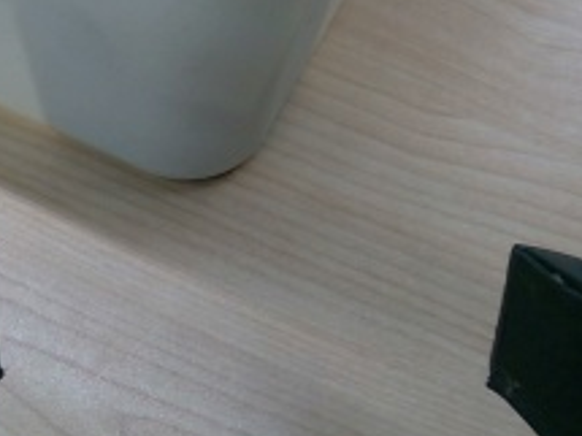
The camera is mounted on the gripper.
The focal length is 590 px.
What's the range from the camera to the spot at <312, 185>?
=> 17.3 centimetres.
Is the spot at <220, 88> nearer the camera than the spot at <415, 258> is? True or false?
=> True.
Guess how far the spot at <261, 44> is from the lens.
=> 11.9 centimetres.
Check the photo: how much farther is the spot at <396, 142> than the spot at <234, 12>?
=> 8.1 centimetres.
